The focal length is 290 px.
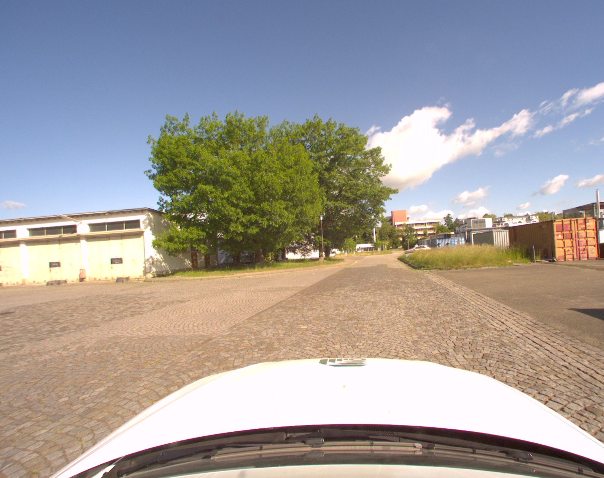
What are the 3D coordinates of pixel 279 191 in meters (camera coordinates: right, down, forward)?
(-1.45, -3.43, 21.57)

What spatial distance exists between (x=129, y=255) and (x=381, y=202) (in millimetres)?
25418

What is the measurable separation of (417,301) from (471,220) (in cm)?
4750

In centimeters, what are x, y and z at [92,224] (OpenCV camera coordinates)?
(-1725, -114, 2673)

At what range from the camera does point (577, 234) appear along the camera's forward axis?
15.3 metres

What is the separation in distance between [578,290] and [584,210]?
60.5 m

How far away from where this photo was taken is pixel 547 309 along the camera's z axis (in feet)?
18.2

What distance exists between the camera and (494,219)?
169 ft

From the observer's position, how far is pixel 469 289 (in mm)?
8853

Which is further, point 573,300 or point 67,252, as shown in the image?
point 67,252

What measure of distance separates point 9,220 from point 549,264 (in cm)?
4100

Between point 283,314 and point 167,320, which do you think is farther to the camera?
point 167,320

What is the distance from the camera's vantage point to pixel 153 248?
75.6ft

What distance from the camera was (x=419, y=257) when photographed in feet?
77.9

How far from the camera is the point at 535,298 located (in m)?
6.62

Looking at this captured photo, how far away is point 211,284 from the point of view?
18.0 meters

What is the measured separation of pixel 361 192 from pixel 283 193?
35.3ft

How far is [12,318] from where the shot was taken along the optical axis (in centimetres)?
1029

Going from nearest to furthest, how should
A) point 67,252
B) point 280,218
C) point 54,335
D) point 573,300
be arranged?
1. point 573,300
2. point 54,335
3. point 280,218
4. point 67,252

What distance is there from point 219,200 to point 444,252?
16364 mm

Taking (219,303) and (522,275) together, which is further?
(522,275)

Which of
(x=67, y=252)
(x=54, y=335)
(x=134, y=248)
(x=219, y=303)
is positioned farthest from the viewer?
(x=67, y=252)

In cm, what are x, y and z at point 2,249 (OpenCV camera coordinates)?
(-2610, 100, 2920)
